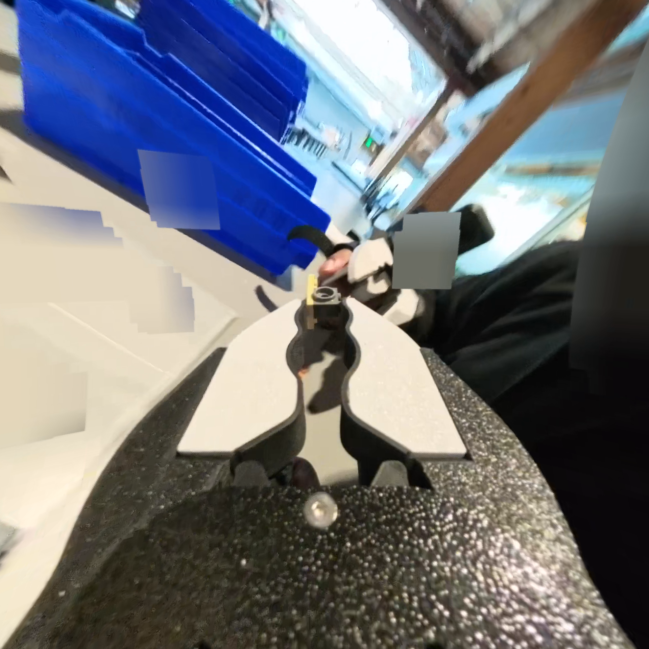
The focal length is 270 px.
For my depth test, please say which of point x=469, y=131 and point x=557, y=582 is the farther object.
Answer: point x=469, y=131
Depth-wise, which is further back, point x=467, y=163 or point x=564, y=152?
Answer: point x=564, y=152
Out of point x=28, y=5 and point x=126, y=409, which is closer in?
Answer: point x=126, y=409
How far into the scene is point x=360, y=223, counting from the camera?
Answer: 6.2 ft
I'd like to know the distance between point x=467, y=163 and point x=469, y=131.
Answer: 15.0 ft
